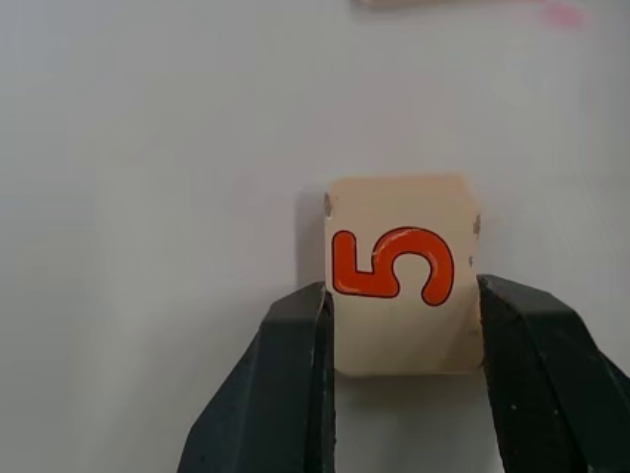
What's the range from the camera to pixel (73, 398)?

0.10 meters

Tell me the distance from the camera to pixel (340, 414).

0.10 meters

Tell me whether pixel (256, 265) is closer to the camera than pixel (219, 396).

no

Distance to pixel (491, 325) exceeds distance to pixel (586, 442) by how much?

0.03 meters

What's the 3D distance pixel (340, 414) to pixel (329, 252)?

0.03 meters

Quick one: depth of pixel (329, 252)?

0.10 meters

